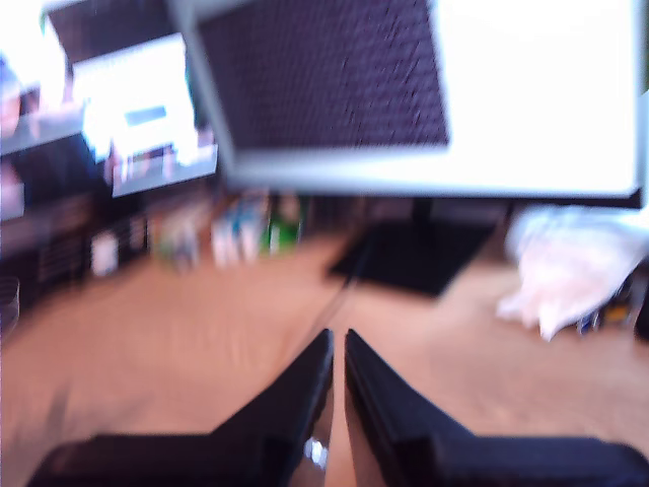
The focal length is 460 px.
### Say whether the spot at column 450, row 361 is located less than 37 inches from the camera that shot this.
yes

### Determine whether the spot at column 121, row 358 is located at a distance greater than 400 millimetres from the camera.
yes

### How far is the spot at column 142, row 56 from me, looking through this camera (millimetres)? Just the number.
729

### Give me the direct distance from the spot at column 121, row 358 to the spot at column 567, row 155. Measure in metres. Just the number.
0.595

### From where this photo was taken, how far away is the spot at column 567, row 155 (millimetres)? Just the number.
387

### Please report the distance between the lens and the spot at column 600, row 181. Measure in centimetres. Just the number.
38.0

